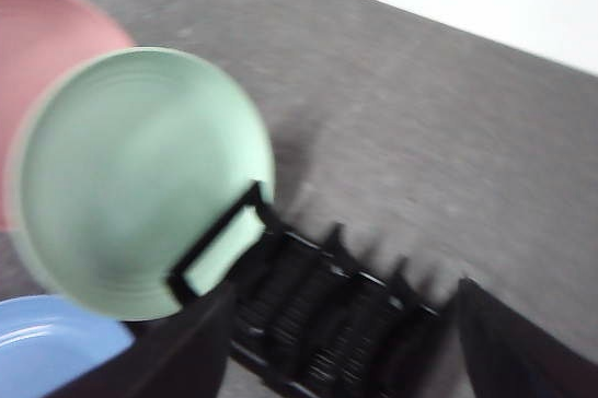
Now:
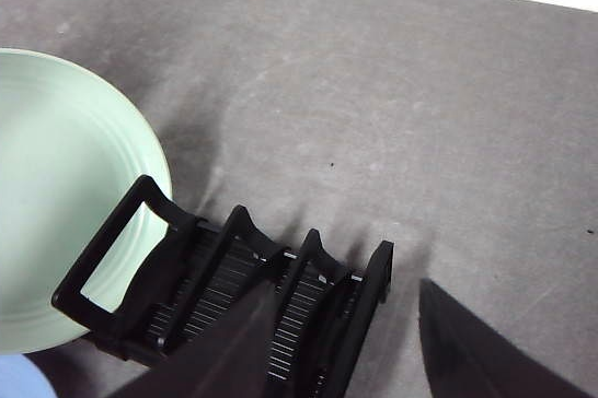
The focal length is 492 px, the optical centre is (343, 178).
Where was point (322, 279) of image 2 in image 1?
[392, 303]
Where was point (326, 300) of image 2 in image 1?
[397, 325]
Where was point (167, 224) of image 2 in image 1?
[263, 228]
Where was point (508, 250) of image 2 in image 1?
[573, 312]
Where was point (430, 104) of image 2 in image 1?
[512, 161]
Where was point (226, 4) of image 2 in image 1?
[332, 37]
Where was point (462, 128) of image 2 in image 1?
[540, 189]
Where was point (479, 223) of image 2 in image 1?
[547, 281]
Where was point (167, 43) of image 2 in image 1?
[275, 63]
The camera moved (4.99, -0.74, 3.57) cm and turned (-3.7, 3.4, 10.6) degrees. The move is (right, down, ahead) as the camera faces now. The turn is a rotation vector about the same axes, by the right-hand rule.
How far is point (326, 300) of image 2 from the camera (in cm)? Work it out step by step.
In image 1: (397, 325)
Lens distortion: small
Corrected for the turn = (397, 325) rotated by (3.7, -3.4, -10.6) degrees = (390, 281)
Disparity in x = 390 - 326 = 64 px
Pixels from centre = 390 - 343 = 47 px
Depth = (focal length * move right - pixels from centre * move ahead) / disparity = (492 * 4.99 - 47 * 3.57) / 64 = (2455.08 - 167.79) / 64 = 2287.29 / 64 = 35.7 cm
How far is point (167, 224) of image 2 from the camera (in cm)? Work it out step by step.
In image 1: (263, 228)
Lens distortion: small
Corrected for the turn = (263, 228) rotated by (3.7, -3.4, -10.6) degrees = (241, 213)
Disparity in x = 241 - 167 = 74 px
Pixels from centre = 241 - 343 = -102 px
Depth = (focal length * move right - pixels from centre * move ahead) / disparity = (492 * 4.99 - (-102) * 3.57) / 74 = (2455.08 - (-364.14)) / 74 = 2819.22 / 74 = 38.1 cm
